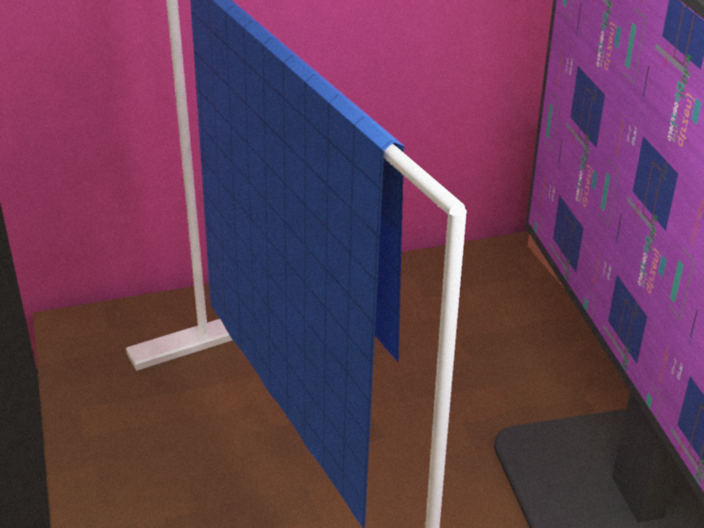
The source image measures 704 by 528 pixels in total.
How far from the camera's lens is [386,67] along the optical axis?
3.712 feet

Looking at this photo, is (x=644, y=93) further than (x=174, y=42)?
No

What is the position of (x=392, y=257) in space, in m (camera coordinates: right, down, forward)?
(0.025, -0.004, 0.663)

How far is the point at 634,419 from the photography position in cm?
88.5

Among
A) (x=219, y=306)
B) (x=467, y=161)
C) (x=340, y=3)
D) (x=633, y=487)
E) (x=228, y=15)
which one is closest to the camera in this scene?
(x=228, y=15)

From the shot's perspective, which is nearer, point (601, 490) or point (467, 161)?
point (601, 490)

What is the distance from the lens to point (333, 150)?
0.660 m

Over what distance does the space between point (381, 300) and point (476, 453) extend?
0.339 meters

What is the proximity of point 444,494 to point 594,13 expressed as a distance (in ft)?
1.429

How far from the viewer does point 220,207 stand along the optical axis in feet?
2.944

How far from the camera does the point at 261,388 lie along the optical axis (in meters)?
1.055

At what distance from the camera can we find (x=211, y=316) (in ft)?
3.774

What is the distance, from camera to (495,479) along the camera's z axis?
3.139ft

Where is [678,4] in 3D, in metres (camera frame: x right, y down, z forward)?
(0.224, -0.177, 0.715)

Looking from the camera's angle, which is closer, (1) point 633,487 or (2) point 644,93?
(2) point 644,93

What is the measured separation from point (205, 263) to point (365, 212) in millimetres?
592

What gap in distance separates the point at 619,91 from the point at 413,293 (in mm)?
428

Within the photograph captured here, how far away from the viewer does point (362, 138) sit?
0.621m

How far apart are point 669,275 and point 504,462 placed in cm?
27.2

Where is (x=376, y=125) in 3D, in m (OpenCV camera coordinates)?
(0.014, -0.082, 0.619)

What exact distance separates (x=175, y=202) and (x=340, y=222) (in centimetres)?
50.7

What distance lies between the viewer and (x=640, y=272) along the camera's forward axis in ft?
2.692

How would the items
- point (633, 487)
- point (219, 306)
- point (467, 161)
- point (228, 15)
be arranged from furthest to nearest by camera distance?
point (467, 161) > point (219, 306) > point (633, 487) > point (228, 15)
